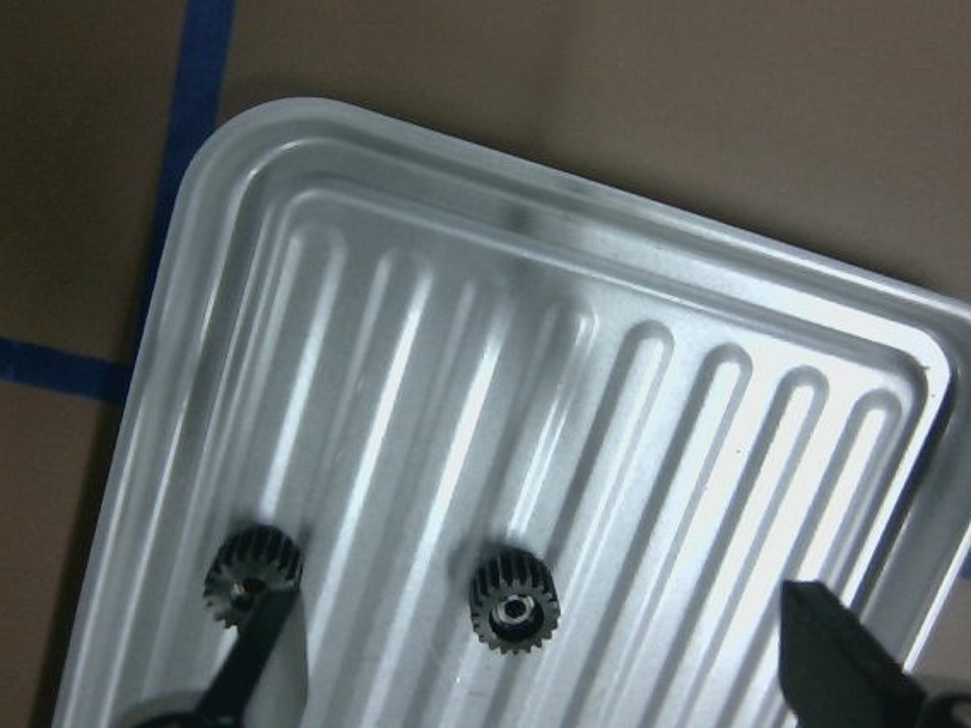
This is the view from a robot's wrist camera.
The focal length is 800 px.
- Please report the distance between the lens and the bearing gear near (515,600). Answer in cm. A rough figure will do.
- 19 centimeters, roughly.
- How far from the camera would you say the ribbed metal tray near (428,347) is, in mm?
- Estimated at 188 millimeters.
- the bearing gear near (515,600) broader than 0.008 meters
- Yep
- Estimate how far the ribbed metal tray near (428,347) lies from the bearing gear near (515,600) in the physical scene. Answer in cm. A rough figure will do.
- roughly 7 centimeters
